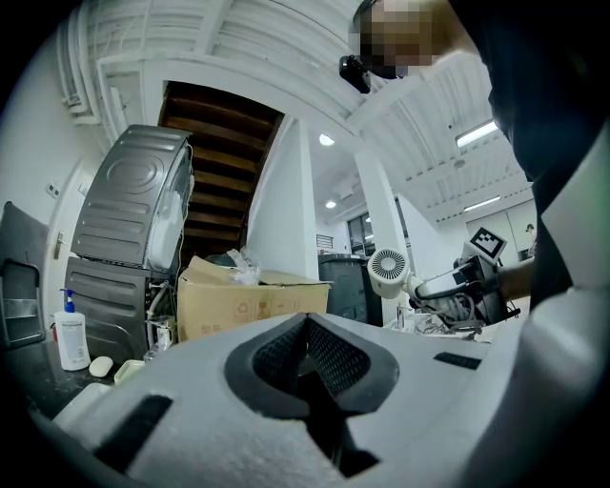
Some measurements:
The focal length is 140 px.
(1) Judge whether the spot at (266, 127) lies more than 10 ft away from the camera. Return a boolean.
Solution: False
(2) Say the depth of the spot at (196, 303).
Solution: 1.1 ft.
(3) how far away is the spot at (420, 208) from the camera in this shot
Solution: 10.5 ft.
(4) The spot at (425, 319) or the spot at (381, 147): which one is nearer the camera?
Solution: The spot at (425, 319).
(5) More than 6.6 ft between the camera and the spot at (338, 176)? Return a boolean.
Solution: True
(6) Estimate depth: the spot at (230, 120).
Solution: 3.7 ft.
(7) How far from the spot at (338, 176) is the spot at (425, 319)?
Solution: 11.7 ft.
